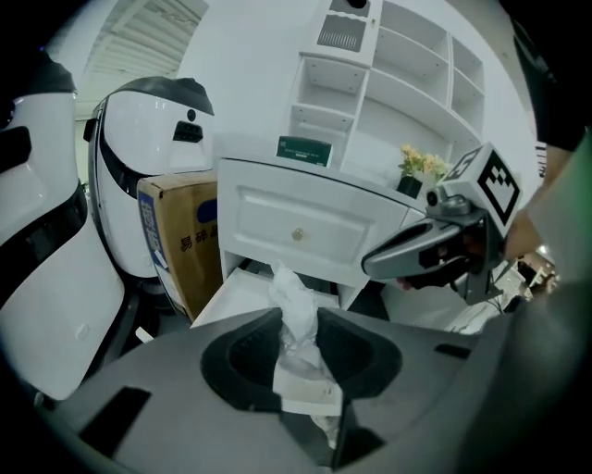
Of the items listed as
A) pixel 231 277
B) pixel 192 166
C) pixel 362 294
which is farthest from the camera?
pixel 362 294

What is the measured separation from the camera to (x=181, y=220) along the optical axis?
301mm

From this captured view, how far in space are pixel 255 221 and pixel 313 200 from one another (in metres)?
0.129

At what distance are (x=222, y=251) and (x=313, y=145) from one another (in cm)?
39.9

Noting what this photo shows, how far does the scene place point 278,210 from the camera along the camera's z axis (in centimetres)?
27.0

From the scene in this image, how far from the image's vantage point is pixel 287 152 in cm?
38.6

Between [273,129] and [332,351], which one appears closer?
[332,351]

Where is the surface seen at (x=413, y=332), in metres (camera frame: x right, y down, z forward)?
(0.051, 0.043, 0.043)

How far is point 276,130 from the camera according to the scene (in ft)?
2.312

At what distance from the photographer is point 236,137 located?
0.753 metres

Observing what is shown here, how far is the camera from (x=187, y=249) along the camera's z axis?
1.149 feet

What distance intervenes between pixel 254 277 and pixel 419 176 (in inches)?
35.35

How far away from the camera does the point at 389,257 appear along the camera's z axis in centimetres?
12.0

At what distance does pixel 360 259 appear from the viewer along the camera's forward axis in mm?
286

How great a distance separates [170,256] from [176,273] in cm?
6.5

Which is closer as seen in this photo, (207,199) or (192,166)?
(207,199)

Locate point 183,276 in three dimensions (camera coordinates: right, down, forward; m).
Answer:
(-0.358, 0.127, 0.362)
